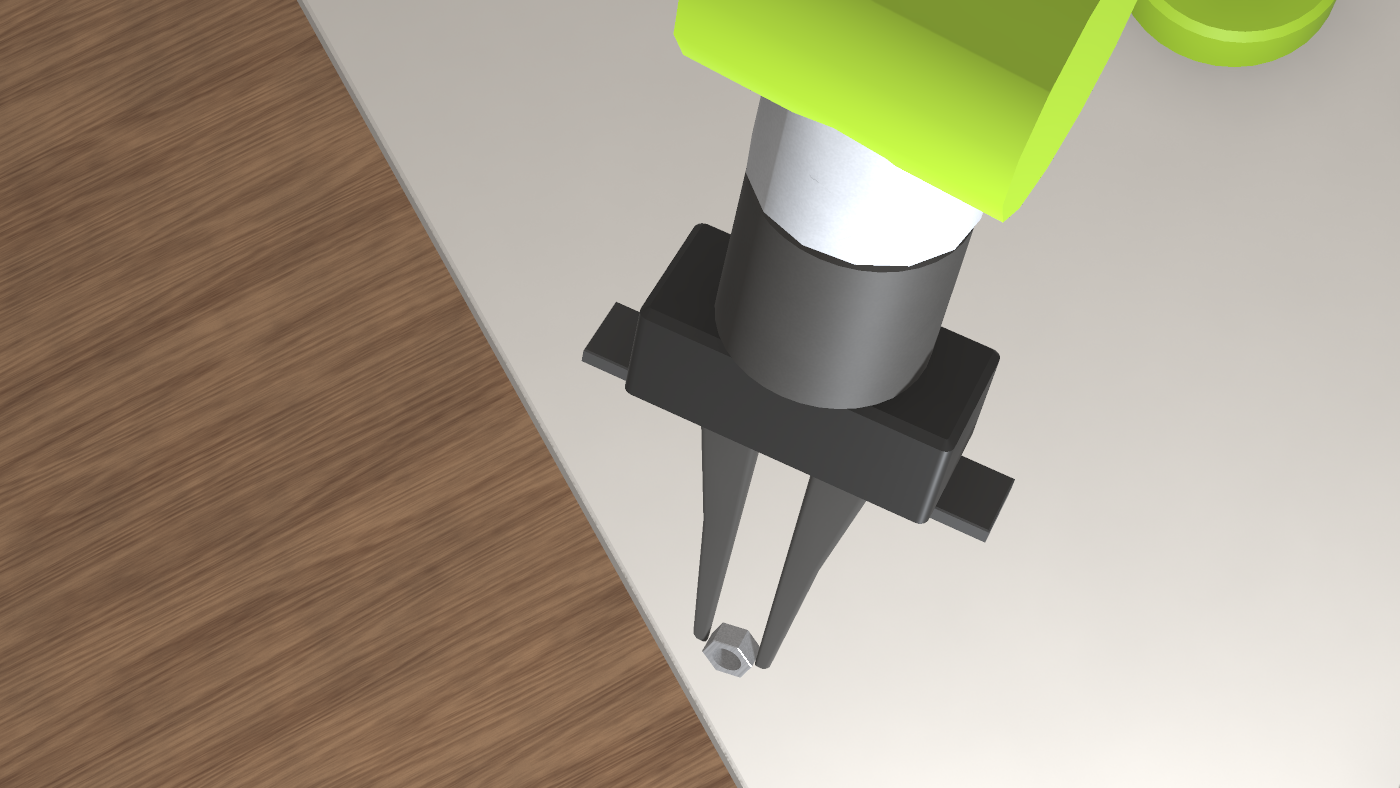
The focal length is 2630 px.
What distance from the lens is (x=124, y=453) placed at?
1.912 meters

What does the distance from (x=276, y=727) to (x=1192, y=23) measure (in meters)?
0.877

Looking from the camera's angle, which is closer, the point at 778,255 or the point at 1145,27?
the point at 778,255

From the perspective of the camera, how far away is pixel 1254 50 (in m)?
1.299

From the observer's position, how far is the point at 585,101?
4.327 ft

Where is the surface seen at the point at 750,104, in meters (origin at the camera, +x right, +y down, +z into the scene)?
(0.025, -0.145, 1.317)

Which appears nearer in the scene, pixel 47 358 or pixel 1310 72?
pixel 1310 72

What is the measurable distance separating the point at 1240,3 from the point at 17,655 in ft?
3.327

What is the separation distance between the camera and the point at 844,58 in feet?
2.078

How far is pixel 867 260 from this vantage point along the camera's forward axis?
2.278 feet

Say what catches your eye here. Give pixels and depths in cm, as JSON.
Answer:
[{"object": "nut", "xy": [731, 650], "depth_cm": 88.7}]

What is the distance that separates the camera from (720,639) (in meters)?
0.888

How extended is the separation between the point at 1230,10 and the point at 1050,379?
20.4cm

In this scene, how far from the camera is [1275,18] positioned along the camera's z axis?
1.290m

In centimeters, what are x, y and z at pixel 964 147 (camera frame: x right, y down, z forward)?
(6.4, -5.9, 63.3)

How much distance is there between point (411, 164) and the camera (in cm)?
130.9

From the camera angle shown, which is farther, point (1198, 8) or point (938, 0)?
point (1198, 8)

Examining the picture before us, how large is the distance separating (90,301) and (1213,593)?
101.0 centimetres
